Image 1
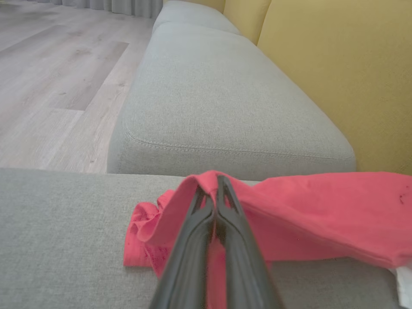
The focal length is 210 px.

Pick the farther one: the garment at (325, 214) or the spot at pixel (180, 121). spot at pixel (180, 121)
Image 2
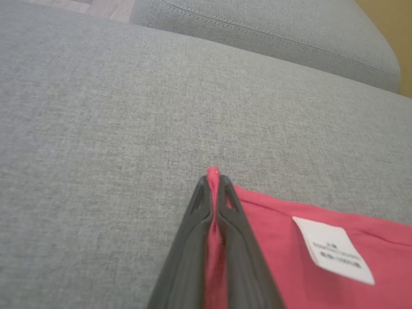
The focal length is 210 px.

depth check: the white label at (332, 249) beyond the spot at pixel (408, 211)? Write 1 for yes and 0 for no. 0
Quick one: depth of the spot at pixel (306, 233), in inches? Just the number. 3.6
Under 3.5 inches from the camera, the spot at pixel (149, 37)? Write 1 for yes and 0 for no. 0
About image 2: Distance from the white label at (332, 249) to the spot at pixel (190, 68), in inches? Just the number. 5.9
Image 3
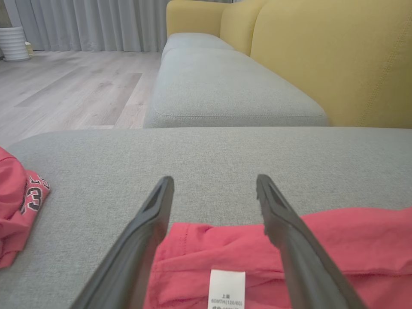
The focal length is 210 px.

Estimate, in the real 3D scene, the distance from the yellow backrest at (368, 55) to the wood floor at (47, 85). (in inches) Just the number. 86.7
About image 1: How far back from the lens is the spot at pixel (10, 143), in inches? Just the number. 30.1
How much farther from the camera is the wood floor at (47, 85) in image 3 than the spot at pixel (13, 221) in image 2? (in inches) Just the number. 67.6
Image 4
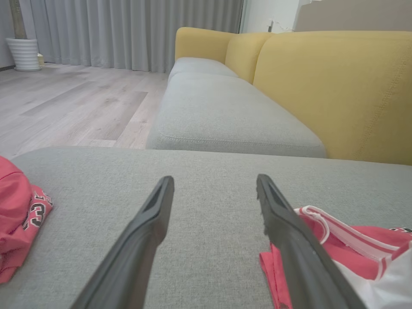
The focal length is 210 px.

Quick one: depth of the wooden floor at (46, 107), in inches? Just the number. 63.0
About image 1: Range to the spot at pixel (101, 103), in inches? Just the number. 42.6
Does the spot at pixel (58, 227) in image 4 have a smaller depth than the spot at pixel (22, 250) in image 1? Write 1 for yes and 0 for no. 0
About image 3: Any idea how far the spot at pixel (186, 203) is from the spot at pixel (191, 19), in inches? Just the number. 108.4
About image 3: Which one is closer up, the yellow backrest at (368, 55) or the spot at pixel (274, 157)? spot at pixel (274, 157)
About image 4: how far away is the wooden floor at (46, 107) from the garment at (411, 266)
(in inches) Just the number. 80.2
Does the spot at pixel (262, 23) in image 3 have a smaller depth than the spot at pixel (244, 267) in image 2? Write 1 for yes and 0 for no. 0
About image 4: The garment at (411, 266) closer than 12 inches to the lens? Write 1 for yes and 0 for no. 1
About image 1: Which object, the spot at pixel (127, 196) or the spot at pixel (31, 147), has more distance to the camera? spot at pixel (31, 147)
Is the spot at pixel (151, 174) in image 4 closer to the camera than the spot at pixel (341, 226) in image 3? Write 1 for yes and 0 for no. 0
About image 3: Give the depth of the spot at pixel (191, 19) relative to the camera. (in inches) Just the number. 97.0
